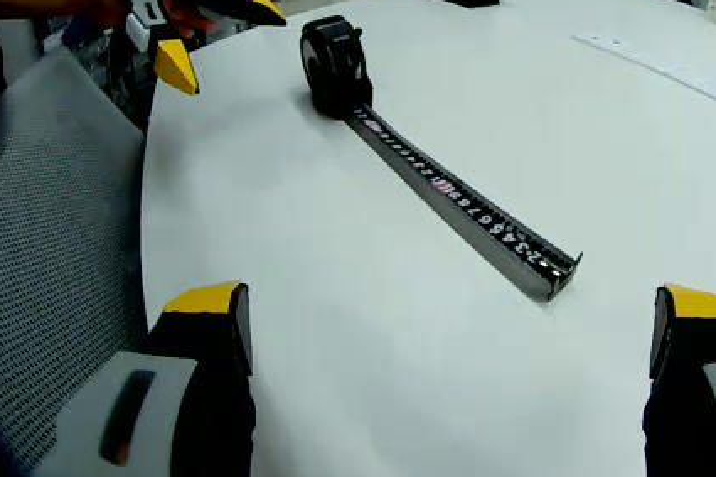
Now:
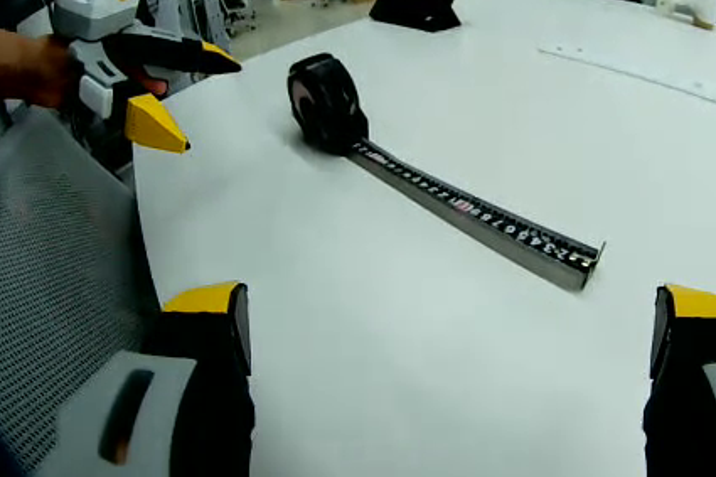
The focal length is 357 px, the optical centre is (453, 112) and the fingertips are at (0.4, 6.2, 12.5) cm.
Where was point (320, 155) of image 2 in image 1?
[321, 116]
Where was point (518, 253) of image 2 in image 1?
[489, 249]
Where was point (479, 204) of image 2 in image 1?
[460, 188]
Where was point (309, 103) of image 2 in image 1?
[315, 64]
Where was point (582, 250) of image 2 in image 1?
[557, 257]
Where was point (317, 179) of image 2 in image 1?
[314, 139]
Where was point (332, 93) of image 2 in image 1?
[337, 56]
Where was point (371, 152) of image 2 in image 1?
[369, 119]
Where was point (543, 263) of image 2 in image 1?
[513, 265]
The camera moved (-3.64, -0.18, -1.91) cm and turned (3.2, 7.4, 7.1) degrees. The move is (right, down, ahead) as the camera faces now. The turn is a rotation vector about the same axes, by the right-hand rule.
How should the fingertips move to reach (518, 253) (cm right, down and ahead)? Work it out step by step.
Match in image 1: (489, 249)
Lens distortion: small
Without the rotation = (489, 249) rotated by (-3.2, -7.4, -7.1) degrees = (461, 268)
Shift in x = 461 - 518 = -57 px
Pixels from centre = 461 - 453 = 8 px
Depth = (focal length * move right - pixels from centre * move ahead) / shift = (357 * (-3.64) - 8 * (-1.91)) / (-57) = (-1299.48 - (-15.28)) / (-57) = -1284.2 / (-57) = 22.5 cm
Right of the camera ≈ 4.3 cm
Down from the camera ≈ 9.5 cm
From the fingertips = (right, down, depth) - fingertips = (4.3, 9.5, 22.5) - (0.4, 6.2, 12.5) = (3.9, 3.3, 10.0) cm
Between the fingers? no
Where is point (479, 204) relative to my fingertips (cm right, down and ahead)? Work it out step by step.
Match in image 1: (460, 188)
Lens distortion: small
Without the rotation = (460, 188) rotated by (-3.2, -7.4, -7.1) degrees = (424, 211)
Shift in x = 424 - 479 = -55 px
Pixels from centre = 424 - 453 = -29 px
Depth = (focal length * move right - pixels from centre * move ahead) / shift = (357 * (-3.64) - (-29) * (-1.91)) / (-55) = (-1299.48 - 55.39) / (-55) = -1354.87 / (-55) = 24.6 cm
Right of the camera = (x - centre x) * depth / focal length = (479 - 453) * 24.6 / 357 = 1.8 cm
Down from the camera = (y - centre y) * depth / focal length = (204 - 112) * 24.6 / 357 = 6.3 cm
From the fingertips = (right, down, depth) - fingertips = (1.8, 6.3, 24.6) - (0.4, 6.2, 12.5) = (1.4, 0.1, 12.1) cm
Between the fingers? no
